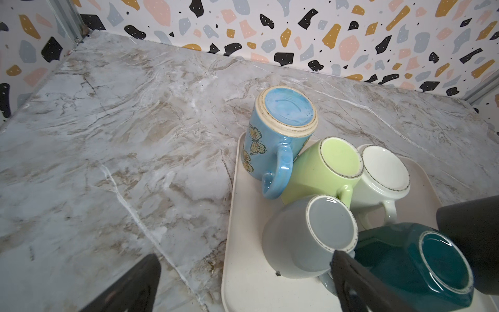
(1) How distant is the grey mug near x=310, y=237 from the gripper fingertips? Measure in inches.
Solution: 3.1
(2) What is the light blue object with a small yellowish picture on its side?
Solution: A mug, turned upside down
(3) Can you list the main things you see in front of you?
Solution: Five mugs, a white tray, a marble-patterned surface
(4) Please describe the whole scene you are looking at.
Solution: I see several mugs in different colours gathered on a white tray, some upside down and some lying on their sides. The tray rests on a marble-patterned surface, and behind it is a backdrop with colourful terrazzo-like flecks. Dark parts of my gripper show at the edges of the view.
